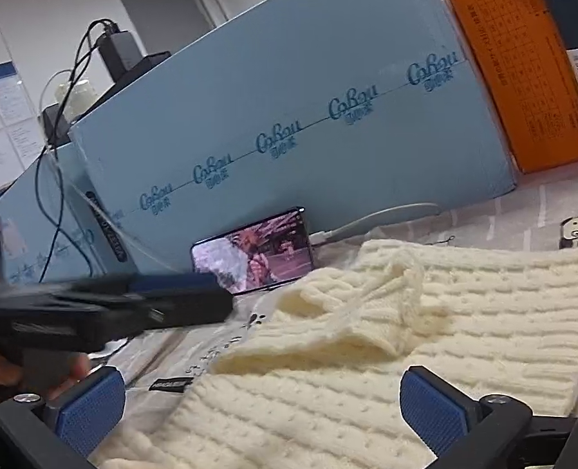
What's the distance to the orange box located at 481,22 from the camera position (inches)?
Maybe 17.2 in.
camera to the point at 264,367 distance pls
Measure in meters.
Roughly 0.294 m.
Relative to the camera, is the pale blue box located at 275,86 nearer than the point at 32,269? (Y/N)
Y
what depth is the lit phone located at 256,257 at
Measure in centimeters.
Close to 50.5 cm.
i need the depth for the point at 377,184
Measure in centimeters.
About 47.7 cm from the camera.
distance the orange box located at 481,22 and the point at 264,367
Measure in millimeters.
They're about 398 mm apart.
